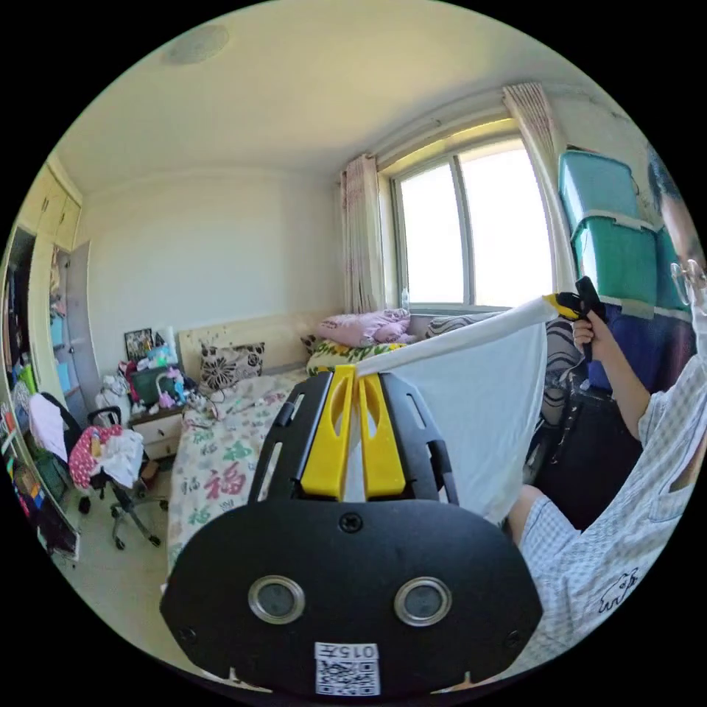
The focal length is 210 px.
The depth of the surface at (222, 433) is 47 inches.
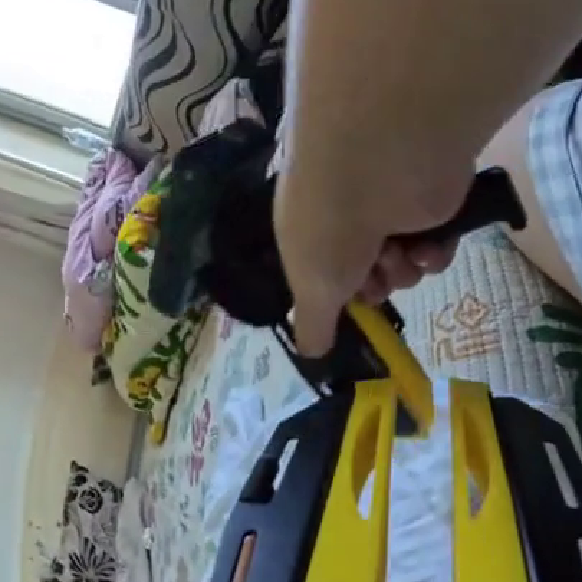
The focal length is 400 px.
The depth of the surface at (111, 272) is 57 inches.
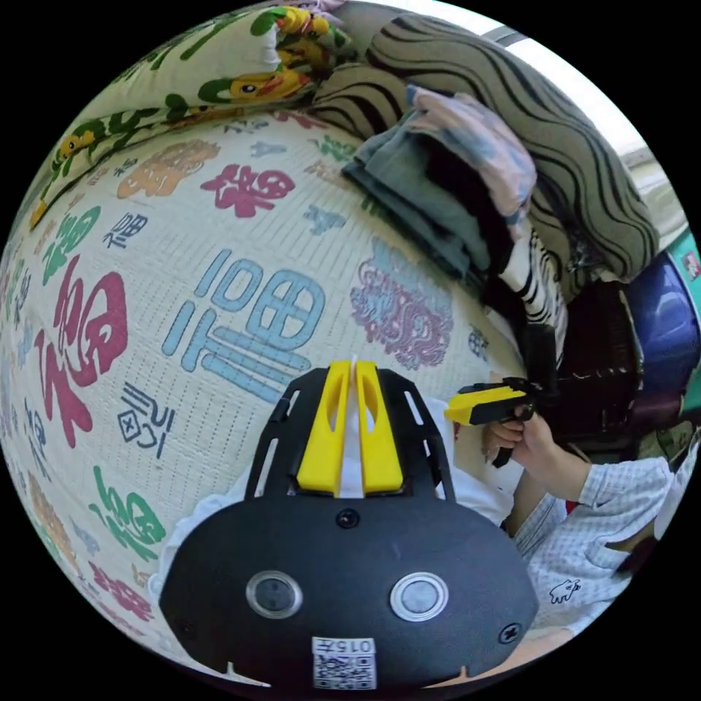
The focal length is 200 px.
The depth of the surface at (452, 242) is 11 inches.
